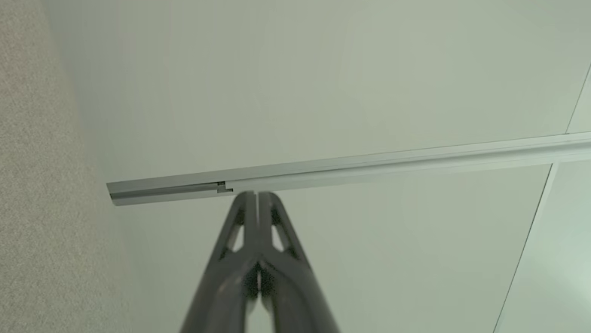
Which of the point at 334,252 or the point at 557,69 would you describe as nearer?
the point at 557,69

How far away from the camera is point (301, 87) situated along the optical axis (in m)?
0.707

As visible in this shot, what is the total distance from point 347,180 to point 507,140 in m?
0.361

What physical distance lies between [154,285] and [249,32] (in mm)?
651

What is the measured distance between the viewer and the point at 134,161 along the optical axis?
0.723m

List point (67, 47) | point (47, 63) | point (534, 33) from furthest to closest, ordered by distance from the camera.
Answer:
point (534, 33), point (67, 47), point (47, 63)

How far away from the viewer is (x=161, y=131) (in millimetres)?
701

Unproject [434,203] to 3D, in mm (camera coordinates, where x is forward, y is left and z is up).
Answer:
(917, -334, -90)

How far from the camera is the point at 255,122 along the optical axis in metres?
0.728

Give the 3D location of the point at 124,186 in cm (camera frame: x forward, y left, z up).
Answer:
(75.0, 35.8, -4.1)

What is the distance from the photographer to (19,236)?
234mm

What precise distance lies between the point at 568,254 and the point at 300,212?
0.808 metres

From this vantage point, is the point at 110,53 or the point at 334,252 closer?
the point at 110,53

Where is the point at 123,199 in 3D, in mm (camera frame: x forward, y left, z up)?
(768, 370, -71)

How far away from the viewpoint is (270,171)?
2.582 ft

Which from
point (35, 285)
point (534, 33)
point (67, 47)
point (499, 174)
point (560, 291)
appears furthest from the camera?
point (560, 291)

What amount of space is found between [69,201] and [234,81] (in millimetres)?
417

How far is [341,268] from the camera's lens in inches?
38.52

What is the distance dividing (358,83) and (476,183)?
1.334 ft

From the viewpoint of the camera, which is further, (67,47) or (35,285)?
(67,47)

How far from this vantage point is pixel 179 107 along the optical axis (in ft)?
2.243

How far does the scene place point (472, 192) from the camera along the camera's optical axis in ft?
3.007

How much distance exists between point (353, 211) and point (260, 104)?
354 millimetres
